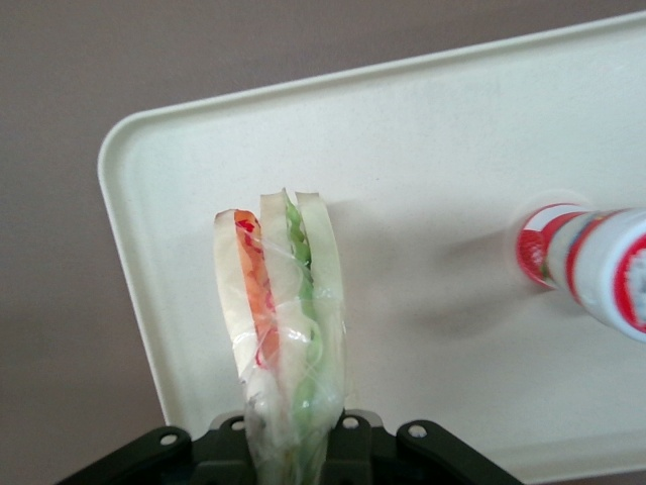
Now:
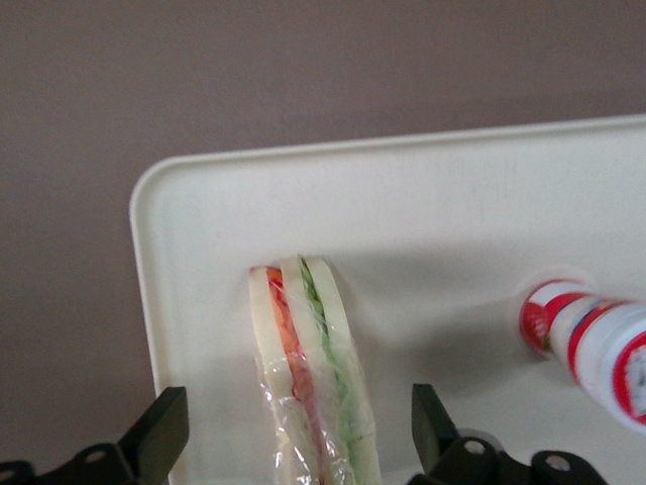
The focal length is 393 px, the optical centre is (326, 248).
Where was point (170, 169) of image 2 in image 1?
[134, 127]
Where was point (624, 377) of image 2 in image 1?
[624, 285]
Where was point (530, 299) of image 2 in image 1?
[525, 227]
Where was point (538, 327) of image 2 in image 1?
[535, 254]
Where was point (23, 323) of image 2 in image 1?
[8, 304]
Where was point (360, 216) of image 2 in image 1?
[339, 157]
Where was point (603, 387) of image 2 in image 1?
[603, 299]
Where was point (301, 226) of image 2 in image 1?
[278, 175]
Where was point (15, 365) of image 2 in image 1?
[6, 347]
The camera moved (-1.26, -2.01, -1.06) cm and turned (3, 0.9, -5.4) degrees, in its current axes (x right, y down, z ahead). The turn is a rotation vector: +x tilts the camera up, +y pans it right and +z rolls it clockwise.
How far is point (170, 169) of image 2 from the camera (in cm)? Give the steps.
Match in image 1: (134, 127)
Lens distortion: small
Without the rotation = (134, 127) rotated by (-3, -0.9, 5.4) degrees = (141, 131)
Shift in y = 131 - 169 = -38 px
Pixels from centre = 131 - 248 = -117 px
Depth = (focal length * move down - pixels from centre * move ahead) / shift = (393 * (-2.01) - (-117) * (-1.06)) / (-38) = (-789.93 - 124.02) / (-38) = -913.95 / (-38) = 24.1 cm
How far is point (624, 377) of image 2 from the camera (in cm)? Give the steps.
Match in image 1: (624, 285)
Lens distortion: small
Without the rotation = (624, 285) rotated by (-3, -0.9, 5.4) degrees = (611, 333)
Shift in y = 333 - 377 = -44 px
Pixels from centre = 333 - 248 = 85 px
Depth = (focal length * move down - pixels from centre * move ahead) / shift = (393 * (-2.01) - 85 * (-1.06)) / (-44) = (-789.93 - (-90.1)) / (-44) = -699.83 / (-44) = 15.9 cm
